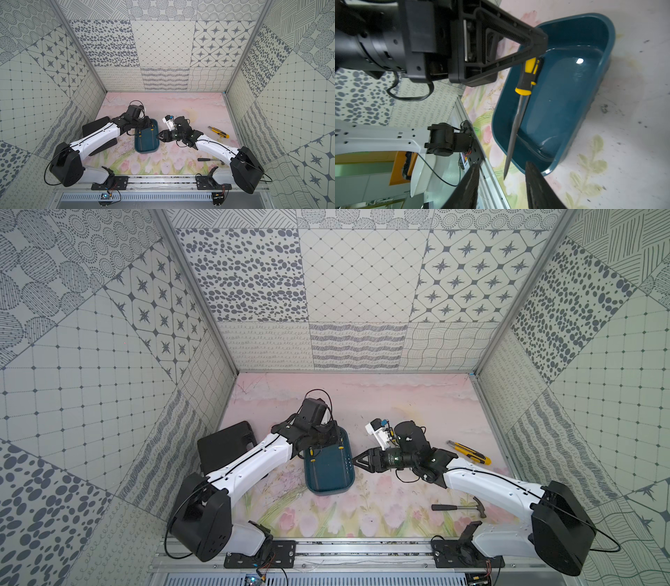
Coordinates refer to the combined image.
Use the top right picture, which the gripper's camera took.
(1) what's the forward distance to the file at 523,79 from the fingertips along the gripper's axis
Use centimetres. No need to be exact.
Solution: 6
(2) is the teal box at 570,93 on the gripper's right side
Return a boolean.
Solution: true
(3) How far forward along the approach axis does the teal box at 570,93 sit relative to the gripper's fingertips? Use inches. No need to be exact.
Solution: 6
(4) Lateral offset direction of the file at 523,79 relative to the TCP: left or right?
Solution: right
